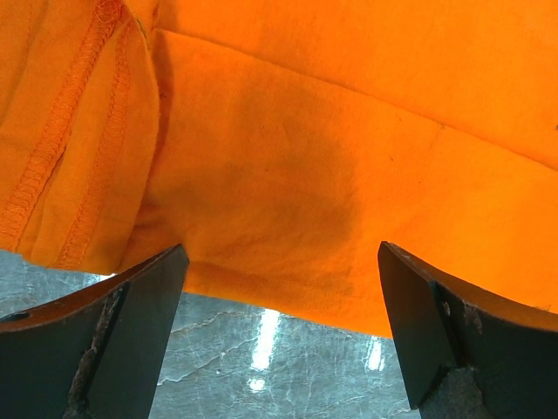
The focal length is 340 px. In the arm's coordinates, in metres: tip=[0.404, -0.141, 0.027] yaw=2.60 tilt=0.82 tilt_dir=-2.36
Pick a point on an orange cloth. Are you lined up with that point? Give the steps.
Orange cloth: at (275, 137)
Spot straight below the gripper: (274, 248)
Gap right in the picture ≈ 0.001 m
Gap up in the picture ≈ 0.051 m
Picture right, in the arm's axes = (cos(yaw), sin(yaw)) = (cos(2.60), sin(2.60)) = (-0.857, 0.516)
Picture up, in the arm's axes = (-sin(yaw), cos(yaw)) = (-0.516, -0.857)
Move = gap right × picture right + gap up × picture up = 0.001 × (-0.857, 0.516) + 0.051 × (-0.516, -0.857) = (-0.027, -0.043) m
New position = tip + move = (0.404, -0.141) + (-0.027, -0.043) = (0.377, -0.184) m
Length of the move = √((-0.027)² + (-0.043)²) = 0.051 m
Lined up (within 0.02 m)? 0.051 ≥ 0.02, so no
